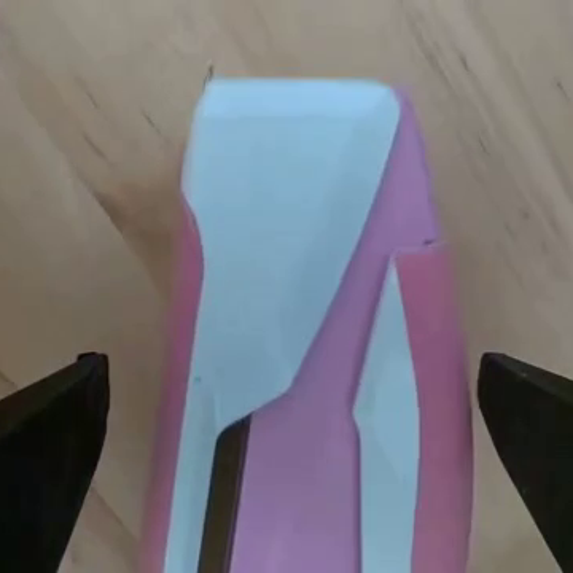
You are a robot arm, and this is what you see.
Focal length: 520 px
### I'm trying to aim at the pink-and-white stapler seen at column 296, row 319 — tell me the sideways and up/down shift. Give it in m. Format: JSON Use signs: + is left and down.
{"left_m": 0.003, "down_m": -0.020}

